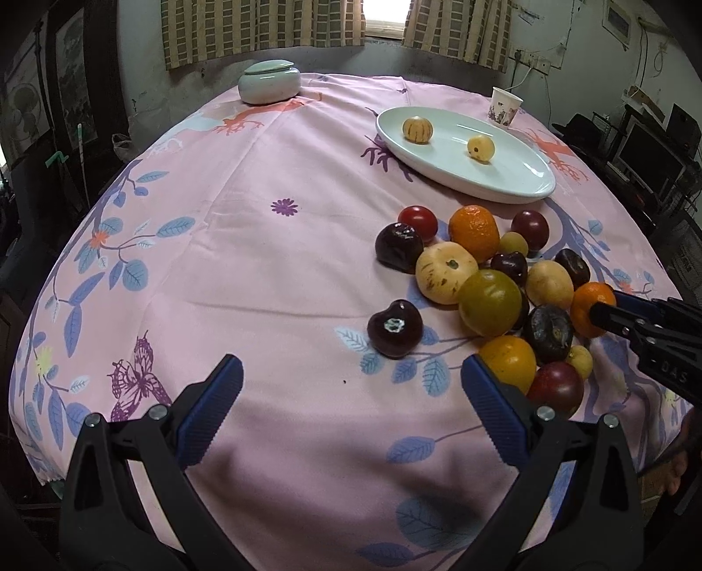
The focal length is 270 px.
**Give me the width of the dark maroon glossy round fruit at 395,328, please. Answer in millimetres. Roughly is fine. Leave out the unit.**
33

